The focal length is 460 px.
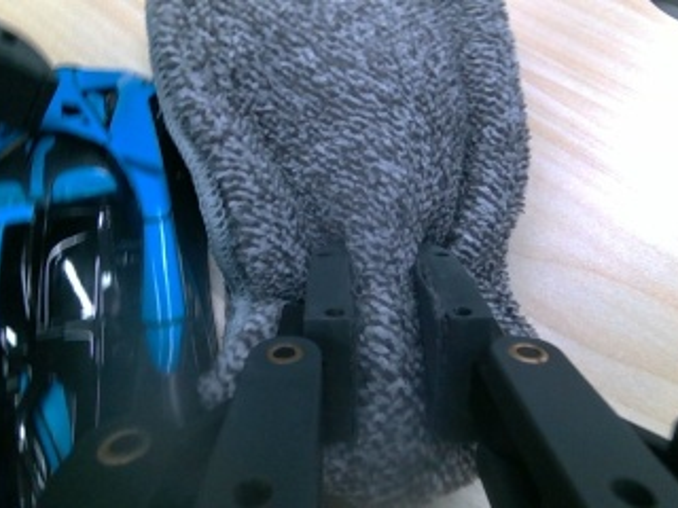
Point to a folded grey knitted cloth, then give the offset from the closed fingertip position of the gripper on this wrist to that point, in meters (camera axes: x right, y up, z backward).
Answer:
(348, 136), offset (-0.007, 0.029, 0.025)

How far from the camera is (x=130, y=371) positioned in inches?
3.38

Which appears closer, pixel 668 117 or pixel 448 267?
pixel 448 267

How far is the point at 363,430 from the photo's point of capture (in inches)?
3.06

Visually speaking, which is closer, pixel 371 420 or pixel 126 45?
pixel 371 420

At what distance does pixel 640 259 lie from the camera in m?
0.133

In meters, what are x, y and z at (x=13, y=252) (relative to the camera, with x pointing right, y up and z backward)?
(-0.063, 0.000, -0.088)

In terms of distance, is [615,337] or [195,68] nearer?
[195,68]

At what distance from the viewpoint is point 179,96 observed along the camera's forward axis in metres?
0.086

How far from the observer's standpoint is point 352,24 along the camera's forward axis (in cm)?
9.1

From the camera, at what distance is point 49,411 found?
0.081 meters

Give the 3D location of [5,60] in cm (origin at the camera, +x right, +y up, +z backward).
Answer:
(-7.2, 4.2, -9.8)

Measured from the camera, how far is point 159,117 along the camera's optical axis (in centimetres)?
11.7

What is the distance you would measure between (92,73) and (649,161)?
17.3 centimetres

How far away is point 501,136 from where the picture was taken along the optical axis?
0.092 m

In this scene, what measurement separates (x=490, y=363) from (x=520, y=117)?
0.177ft

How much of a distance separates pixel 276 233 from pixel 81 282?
1.57 inches

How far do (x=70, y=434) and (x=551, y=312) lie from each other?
115mm
